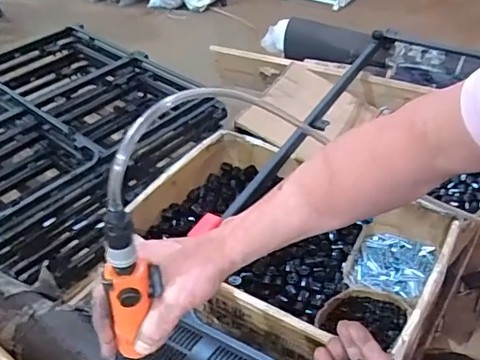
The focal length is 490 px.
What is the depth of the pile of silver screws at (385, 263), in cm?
90.1
